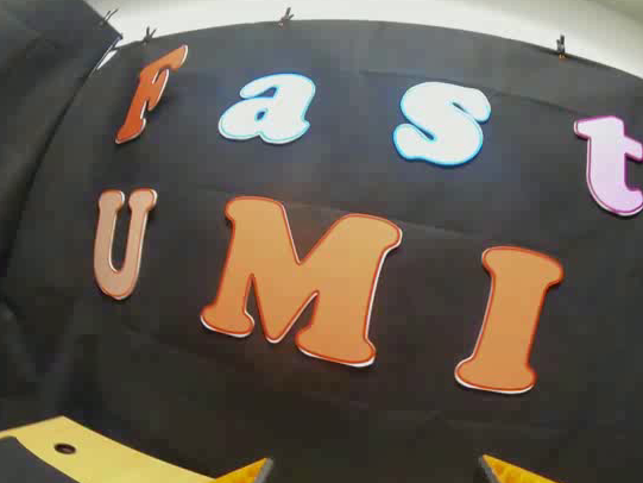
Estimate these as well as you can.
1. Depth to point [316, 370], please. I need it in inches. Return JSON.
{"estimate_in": 25.9}
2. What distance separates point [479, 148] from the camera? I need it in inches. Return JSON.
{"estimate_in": 27.4}
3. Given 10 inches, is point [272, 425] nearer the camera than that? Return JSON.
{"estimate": false}
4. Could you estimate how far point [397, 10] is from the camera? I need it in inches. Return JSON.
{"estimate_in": 35.4}
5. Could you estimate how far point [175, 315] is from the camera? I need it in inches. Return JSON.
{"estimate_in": 28.8}
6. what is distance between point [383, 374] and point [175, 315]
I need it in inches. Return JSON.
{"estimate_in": 17.2}
